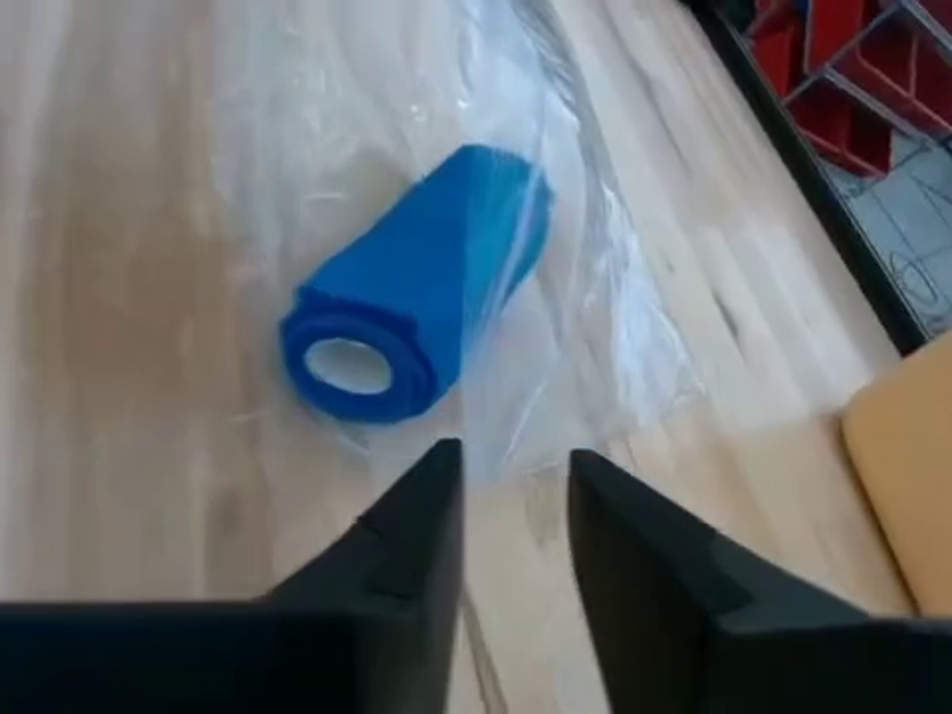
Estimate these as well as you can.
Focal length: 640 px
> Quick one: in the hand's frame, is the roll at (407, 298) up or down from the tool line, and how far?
Up 1.7 cm
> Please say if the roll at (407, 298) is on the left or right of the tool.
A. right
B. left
B
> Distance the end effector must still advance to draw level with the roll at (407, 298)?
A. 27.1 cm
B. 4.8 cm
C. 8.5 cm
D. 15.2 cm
B
